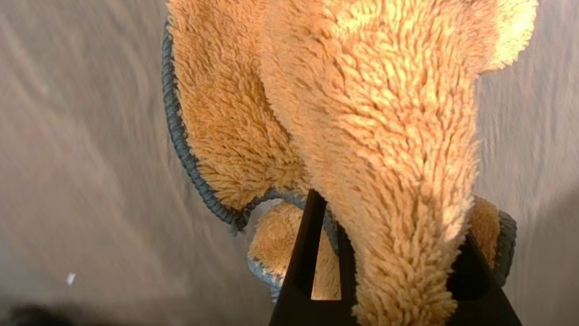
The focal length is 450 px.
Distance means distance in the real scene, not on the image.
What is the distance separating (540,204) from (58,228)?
0.456m

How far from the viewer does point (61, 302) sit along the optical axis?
0.488 meters

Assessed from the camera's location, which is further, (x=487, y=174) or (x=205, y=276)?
(x=205, y=276)

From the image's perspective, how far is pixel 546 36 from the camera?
30.3 cm

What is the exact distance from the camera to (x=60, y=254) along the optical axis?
1.444 feet

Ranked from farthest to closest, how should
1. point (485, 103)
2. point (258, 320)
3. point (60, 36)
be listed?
point (258, 320) → point (485, 103) → point (60, 36)

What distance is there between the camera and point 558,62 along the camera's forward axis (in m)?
0.315

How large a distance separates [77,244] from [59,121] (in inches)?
5.50

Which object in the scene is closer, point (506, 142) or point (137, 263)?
point (506, 142)

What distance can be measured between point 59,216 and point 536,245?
1.546ft

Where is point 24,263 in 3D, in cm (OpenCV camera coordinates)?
(-25.6, 9.7, 44.9)

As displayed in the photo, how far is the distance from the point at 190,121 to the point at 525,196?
385mm

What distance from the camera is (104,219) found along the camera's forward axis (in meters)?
0.411

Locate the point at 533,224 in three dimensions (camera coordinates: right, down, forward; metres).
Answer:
(0.249, 0.063, 0.426)

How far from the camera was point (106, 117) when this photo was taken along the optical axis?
0.344m

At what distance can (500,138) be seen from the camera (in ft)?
1.176

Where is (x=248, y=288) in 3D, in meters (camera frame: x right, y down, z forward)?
(-0.045, 0.136, 0.480)

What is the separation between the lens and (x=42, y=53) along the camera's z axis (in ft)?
1.031

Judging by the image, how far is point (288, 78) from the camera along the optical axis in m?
0.085

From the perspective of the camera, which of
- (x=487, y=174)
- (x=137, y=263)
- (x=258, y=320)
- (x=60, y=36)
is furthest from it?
(x=258, y=320)

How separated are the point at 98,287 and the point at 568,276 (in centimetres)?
51.8

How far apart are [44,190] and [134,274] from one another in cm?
12.4

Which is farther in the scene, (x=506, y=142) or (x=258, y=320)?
(x=258, y=320)
